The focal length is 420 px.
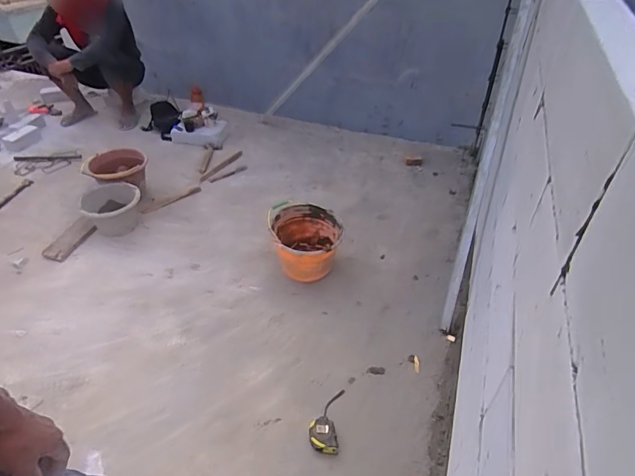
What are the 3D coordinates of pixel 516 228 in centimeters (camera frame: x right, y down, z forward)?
(40.5, -1.9, 88.1)

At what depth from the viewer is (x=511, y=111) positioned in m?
1.27

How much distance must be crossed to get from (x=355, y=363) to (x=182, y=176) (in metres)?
1.34

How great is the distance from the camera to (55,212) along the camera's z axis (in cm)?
193.9

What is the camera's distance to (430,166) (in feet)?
6.92

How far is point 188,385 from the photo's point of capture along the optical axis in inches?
52.09

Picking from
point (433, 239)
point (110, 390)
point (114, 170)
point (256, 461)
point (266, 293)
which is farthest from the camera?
point (114, 170)

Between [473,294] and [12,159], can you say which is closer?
[473,294]

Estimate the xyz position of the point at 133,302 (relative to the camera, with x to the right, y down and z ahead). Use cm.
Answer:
(-68.3, 24.1, 155.3)

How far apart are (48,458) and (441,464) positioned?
957mm

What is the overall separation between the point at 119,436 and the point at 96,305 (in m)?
0.55

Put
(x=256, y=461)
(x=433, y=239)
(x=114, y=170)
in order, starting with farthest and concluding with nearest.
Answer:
(x=114, y=170)
(x=433, y=239)
(x=256, y=461)

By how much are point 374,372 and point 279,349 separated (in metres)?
0.32

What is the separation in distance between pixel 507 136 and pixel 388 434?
0.92m

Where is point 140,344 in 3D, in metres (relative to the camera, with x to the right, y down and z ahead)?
(-0.599, 0.363, 1.419)

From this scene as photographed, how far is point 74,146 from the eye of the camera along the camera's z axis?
7.914 ft

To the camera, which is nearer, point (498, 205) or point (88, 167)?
point (498, 205)

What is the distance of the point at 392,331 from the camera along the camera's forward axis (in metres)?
1.47

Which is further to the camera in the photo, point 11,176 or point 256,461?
point 11,176

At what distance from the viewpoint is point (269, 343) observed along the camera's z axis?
56.71 inches

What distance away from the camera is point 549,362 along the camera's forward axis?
0.61 m

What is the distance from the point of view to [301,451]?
117.6cm
